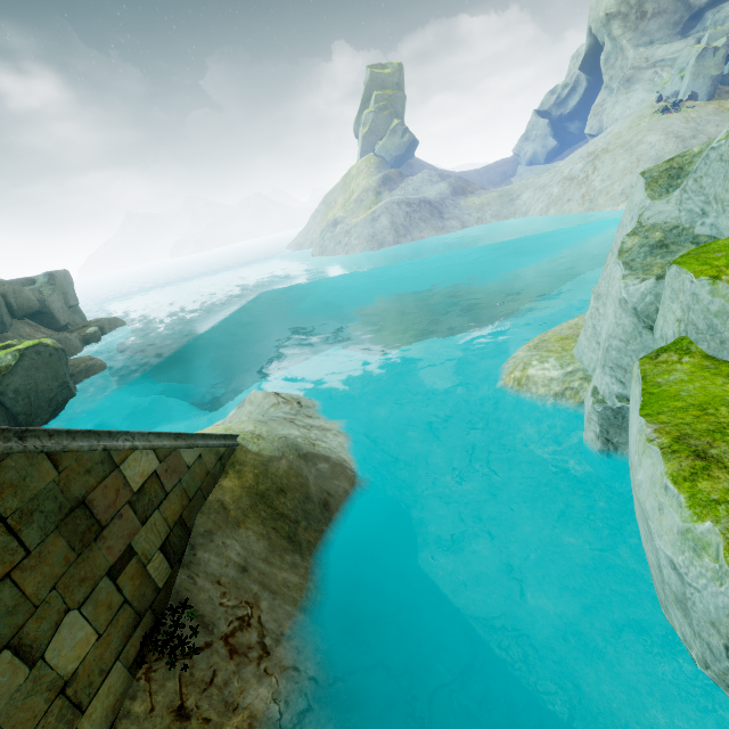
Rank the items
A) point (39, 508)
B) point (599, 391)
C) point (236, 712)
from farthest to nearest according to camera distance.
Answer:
point (599, 391) → point (236, 712) → point (39, 508)

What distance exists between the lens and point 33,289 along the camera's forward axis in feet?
89.8

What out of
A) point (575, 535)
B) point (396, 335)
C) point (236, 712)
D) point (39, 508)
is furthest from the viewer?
point (396, 335)

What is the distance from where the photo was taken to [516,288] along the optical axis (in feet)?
95.8

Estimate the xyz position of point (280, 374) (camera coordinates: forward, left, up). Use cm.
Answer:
(1385, 318, -37)

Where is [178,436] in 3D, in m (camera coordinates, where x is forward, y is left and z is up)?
(5.07, 2.59, -1.01)

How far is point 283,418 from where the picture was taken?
823cm

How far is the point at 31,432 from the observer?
10.6 ft

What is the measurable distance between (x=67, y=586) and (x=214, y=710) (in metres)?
2.04

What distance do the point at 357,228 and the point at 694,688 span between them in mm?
44124

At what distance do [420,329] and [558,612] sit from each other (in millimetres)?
25932

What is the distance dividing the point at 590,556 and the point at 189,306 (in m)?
73.2

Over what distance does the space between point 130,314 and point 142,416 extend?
7121 centimetres

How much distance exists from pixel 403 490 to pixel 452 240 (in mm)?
35738

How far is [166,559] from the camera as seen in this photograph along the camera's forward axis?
4395 millimetres

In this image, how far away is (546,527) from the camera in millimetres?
5863

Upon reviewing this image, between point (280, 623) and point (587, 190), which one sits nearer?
point (280, 623)

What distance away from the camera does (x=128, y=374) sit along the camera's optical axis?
27.0 meters

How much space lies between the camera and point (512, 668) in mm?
4223

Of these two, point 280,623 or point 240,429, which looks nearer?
point 280,623

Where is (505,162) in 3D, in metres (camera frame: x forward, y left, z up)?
(63.66, -24.57, 35.31)

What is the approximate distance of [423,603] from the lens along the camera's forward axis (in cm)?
517
